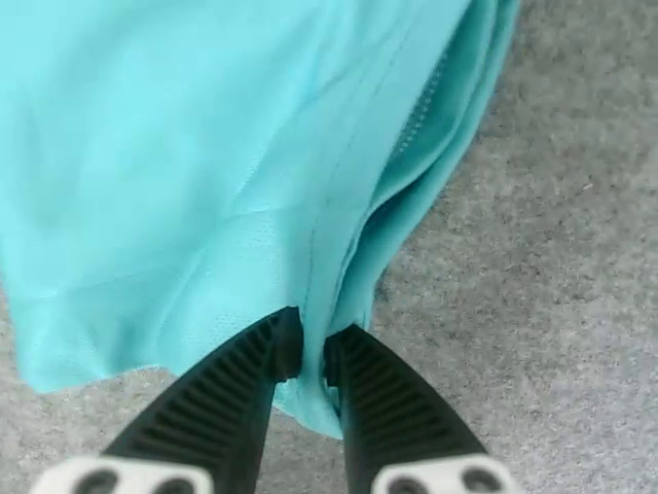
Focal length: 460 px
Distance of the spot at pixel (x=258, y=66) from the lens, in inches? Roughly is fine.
Approximately 6 inches.
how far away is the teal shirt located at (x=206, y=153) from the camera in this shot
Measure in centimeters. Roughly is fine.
It's about 17 centimeters away.
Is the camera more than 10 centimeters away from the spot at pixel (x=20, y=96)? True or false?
true
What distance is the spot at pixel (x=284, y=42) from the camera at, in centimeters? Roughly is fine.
Estimated at 15 centimeters.
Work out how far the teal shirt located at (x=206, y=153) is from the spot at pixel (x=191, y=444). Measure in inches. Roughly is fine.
I'd say 4 inches.
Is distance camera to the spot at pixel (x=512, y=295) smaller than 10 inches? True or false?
true
